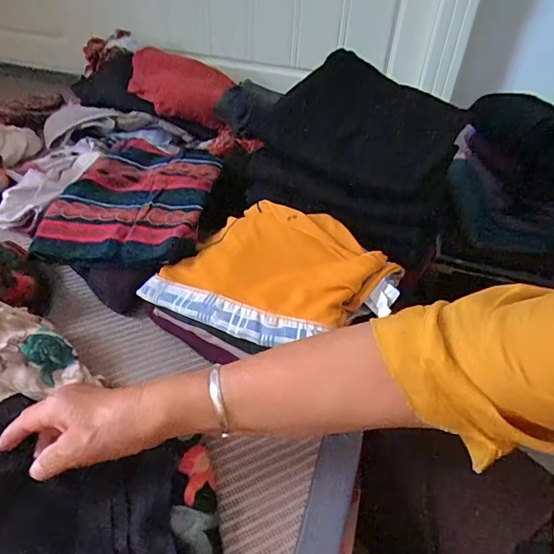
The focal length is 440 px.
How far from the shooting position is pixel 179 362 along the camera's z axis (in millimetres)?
527

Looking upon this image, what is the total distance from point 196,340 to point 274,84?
0.780 m

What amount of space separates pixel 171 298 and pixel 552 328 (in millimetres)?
386

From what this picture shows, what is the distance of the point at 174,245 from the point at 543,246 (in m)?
0.635

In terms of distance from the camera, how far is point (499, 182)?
74.6 centimetres

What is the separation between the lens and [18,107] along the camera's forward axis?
38.14 inches

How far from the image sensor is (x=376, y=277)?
1.626ft

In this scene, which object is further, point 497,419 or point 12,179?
point 12,179

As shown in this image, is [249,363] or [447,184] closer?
[249,363]

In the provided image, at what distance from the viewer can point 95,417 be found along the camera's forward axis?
0.336 meters

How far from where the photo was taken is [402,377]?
30.3 centimetres

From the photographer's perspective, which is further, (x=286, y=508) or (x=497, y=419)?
(x=286, y=508)

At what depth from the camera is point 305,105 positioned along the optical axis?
0.644 m

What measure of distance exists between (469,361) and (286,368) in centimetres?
12.6

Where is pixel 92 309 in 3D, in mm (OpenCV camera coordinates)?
(-238, 42, 568)

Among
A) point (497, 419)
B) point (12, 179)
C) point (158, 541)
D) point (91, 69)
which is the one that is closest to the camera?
point (497, 419)

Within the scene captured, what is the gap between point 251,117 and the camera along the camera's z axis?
32.53 inches

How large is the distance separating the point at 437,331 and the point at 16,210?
0.633 m

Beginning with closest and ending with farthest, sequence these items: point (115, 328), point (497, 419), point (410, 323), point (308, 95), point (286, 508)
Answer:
point (497, 419)
point (410, 323)
point (286, 508)
point (115, 328)
point (308, 95)

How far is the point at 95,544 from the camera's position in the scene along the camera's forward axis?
35.2 cm

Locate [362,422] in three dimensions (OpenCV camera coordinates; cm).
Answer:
(6.4, 10.8, 32.7)

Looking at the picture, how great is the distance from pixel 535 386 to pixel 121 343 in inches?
17.47

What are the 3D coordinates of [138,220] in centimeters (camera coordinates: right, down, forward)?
(-18.7, -7.6, 59.3)
